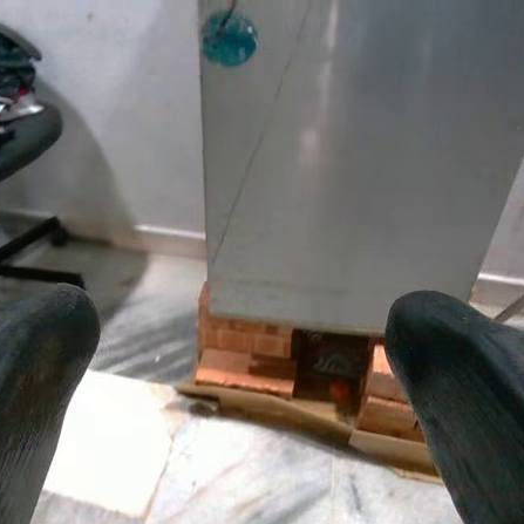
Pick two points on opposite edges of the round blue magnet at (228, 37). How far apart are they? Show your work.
Actual size ≈ 7.6 cm
Edges: (204, 56), (251, 21)
Size in the image = √((251 - 204)² + (56 - 21)²) = 59 px
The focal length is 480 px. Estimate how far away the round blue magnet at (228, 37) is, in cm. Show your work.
Distance = focal length × actual size / size in the image = 480 × 7.6 / 59 = 61.8 cm
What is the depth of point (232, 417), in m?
1.001
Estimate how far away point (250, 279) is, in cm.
86.2
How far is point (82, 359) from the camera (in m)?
0.098
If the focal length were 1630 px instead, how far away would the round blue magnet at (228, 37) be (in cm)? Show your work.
Distance = focal length × actual size / size in the image = 1630 × 7.6 / 59 = 210.0 cm
